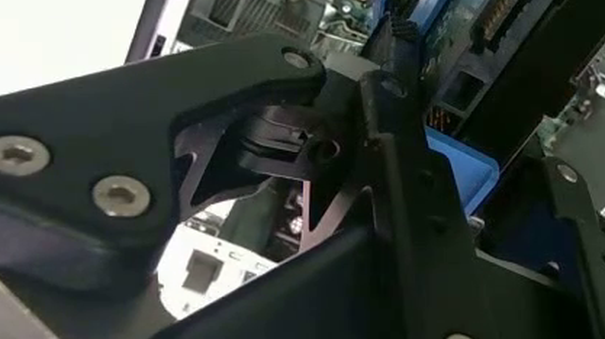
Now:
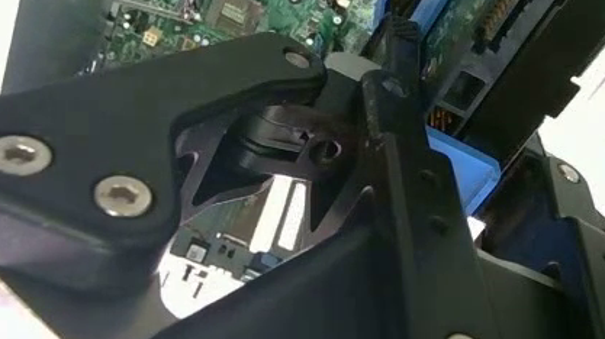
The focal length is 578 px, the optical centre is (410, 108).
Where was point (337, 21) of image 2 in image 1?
hidden
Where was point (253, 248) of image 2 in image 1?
hidden
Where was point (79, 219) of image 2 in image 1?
on the gripper
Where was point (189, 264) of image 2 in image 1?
hidden
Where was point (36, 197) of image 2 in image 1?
on the gripper
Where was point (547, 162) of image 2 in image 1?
on the gripper
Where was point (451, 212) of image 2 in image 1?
on the gripper
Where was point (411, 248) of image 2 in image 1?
on the gripper
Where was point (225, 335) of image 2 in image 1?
on the gripper
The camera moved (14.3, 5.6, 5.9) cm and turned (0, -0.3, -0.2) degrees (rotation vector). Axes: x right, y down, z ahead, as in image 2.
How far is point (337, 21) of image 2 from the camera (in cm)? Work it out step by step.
Match in image 1: hidden, so can't triangulate
Estimated depth: about 47.2 cm
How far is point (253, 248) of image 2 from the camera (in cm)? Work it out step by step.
Match in image 1: hidden, so can't triangulate
Estimated depth: about 46.2 cm
